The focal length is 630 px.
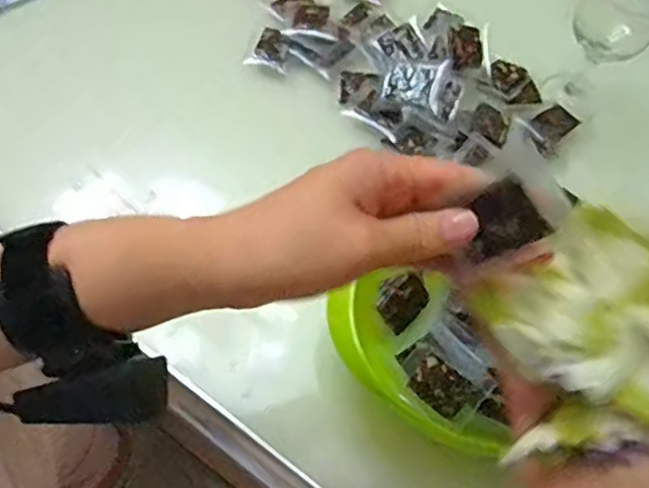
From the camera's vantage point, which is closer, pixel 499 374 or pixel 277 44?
pixel 499 374

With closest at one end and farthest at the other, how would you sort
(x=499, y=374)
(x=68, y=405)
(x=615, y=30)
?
(x=68, y=405)
(x=499, y=374)
(x=615, y=30)

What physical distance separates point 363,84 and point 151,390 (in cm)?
40.4

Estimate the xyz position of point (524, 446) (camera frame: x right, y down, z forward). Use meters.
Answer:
(0.088, 0.090, 0.279)

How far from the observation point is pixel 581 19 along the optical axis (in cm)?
57.3

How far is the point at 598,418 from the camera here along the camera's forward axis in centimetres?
26.3

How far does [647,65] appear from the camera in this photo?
0.666m

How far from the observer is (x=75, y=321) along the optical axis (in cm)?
28.0

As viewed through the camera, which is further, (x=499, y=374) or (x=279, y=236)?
(x=499, y=374)

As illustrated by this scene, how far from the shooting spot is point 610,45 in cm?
57.2

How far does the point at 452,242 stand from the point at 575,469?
0.116 m

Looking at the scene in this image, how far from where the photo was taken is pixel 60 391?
292 millimetres

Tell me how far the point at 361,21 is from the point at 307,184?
0.428 meters

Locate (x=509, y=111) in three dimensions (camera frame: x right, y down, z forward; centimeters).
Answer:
(17.3, -12.4, 60.6)

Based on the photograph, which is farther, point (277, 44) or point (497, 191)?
point (277, 44)

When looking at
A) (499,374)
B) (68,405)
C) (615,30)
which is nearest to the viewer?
(68,405)

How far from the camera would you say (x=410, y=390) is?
0.461 m

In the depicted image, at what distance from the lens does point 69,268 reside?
0.870ft

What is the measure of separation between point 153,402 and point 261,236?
0.339ft

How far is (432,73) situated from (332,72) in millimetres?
96

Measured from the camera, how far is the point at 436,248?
0.954ft

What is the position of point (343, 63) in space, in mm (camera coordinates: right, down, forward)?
(17, -174, 618)

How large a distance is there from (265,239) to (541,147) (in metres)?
0.408
